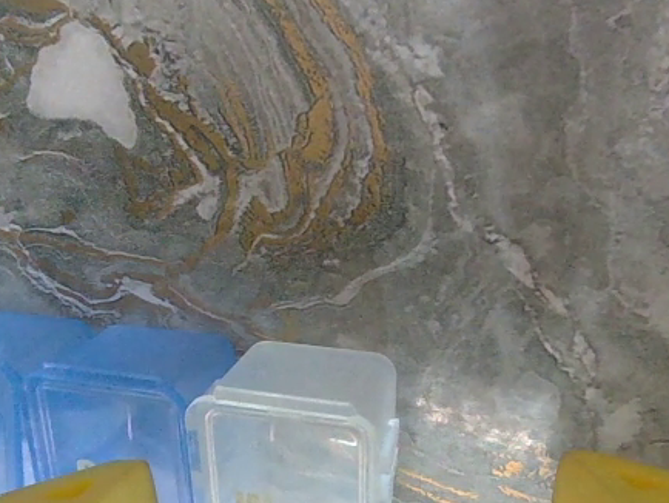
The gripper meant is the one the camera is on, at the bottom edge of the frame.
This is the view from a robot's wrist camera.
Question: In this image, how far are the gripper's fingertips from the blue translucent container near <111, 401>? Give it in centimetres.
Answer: Close to 3.9 centimetres.

